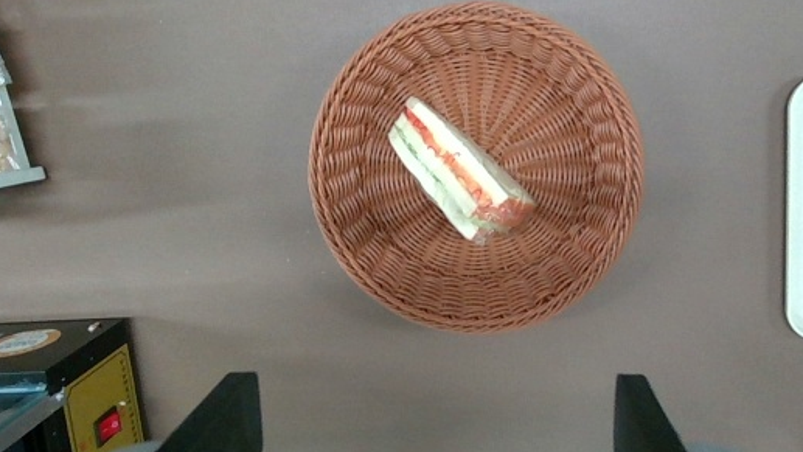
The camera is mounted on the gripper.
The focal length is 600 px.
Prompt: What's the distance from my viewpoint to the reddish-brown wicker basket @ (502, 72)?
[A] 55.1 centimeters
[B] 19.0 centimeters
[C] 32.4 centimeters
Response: A

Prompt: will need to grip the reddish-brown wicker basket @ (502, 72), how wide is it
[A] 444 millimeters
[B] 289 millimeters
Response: B

